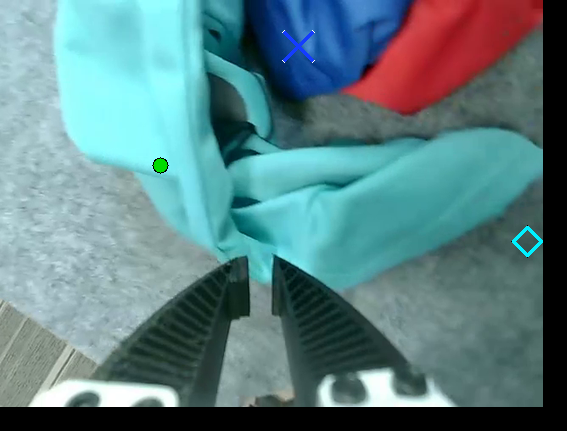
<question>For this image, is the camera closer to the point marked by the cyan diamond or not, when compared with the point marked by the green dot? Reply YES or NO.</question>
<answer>NO</answer>
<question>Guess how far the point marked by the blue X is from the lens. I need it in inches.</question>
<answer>6.5 inches</answer>
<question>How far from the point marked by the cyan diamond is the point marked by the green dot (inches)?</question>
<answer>7.3 inches</answer>
